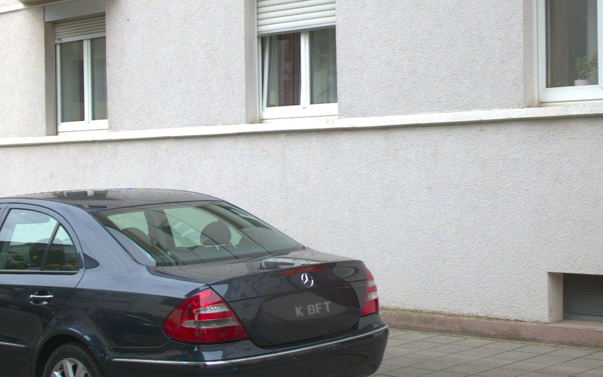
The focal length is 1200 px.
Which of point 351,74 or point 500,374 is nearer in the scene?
point 500,374

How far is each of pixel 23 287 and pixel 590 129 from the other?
14.6 ft

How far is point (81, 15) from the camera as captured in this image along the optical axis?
13.6 meters

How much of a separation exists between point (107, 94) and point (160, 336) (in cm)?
824

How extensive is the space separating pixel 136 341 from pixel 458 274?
13.6 ft

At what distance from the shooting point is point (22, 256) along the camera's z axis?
7559 millimetres

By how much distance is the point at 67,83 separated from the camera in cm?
1413

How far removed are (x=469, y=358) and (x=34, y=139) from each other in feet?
22.9

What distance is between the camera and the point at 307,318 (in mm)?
6690

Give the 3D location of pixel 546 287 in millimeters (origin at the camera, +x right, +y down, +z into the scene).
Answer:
(1920, 773, 9387)

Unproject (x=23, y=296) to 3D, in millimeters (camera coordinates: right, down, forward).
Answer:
(-1670, 645, 7176)

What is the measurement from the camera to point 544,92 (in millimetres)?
9596

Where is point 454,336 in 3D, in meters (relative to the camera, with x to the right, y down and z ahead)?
(1.27, 1.23, 9.98)

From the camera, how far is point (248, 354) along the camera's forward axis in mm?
6510

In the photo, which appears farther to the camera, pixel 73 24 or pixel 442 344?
pixel 73 24

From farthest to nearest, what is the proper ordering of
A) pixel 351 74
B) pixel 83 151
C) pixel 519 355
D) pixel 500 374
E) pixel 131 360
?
1. pixel 83 151
2. pixel 351 74
3. pixel 519 355
4. pixel 500 374
5. pixel 131 360

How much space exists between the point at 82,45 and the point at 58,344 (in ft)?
25.5

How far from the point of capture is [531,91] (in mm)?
9482

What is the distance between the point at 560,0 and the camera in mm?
9888

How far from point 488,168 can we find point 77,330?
4236mm

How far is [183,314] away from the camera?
20.6 feet

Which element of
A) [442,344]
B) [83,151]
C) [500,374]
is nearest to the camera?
[500,374]

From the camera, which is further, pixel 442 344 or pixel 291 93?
pixel 291 93
